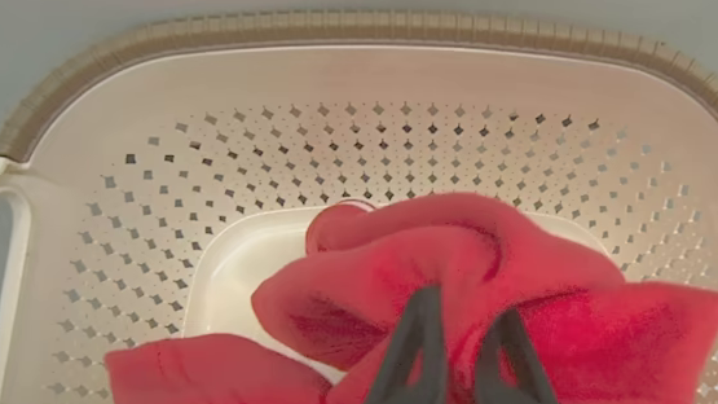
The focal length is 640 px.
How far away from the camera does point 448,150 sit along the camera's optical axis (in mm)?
275

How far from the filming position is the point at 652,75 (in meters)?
0.204

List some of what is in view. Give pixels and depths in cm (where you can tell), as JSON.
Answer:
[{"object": "bunched red cloth", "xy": [609, 363]}, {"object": "basket", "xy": [391, 29], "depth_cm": 22.6}]

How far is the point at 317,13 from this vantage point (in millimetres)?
229

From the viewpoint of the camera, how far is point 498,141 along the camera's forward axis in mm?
263

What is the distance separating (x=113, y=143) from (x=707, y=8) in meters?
0.242

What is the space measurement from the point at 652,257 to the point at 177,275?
0.210 metres

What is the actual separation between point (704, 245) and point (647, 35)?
10.0cm

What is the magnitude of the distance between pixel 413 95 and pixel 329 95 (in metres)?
0.033

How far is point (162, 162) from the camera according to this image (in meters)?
0.276

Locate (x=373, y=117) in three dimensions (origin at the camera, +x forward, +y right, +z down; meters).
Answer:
(0.264, 0.006, -0.034)

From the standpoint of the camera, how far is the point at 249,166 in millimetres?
297

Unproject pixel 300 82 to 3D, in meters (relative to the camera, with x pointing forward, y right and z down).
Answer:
(0.247, -0.022, -0.045)

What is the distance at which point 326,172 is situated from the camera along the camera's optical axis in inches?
11.85

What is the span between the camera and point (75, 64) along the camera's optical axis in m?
0.226
